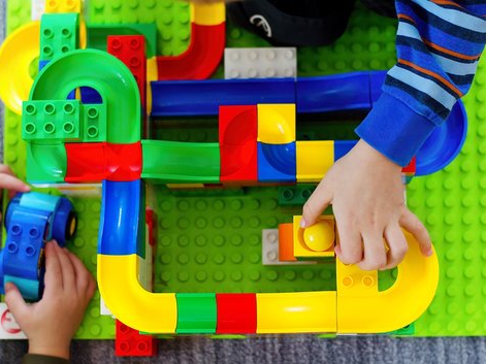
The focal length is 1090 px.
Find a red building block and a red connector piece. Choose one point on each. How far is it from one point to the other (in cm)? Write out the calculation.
Red building block: at (133, 63), depth ≈ 91.2 cm
Red connector piece: at (238, 143), depth ≈ 89.8 cm
Gap in the image plane ≈ 11.1 cm
Depth gap = 91.2 - 89.8 = 1.4 cm
Straight-line distance = sqrt(gap in the image plane^2 + depth gap^2) = sqrt(11.1^2 + 1.4^2) = 11.2 cm
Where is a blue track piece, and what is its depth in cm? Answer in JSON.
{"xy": [217, 95], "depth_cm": 95.6}
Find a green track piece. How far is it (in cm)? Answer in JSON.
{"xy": [181, 162], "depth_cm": 88.7}
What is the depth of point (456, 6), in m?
0.77
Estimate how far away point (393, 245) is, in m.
0.82
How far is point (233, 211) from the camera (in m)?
1.00
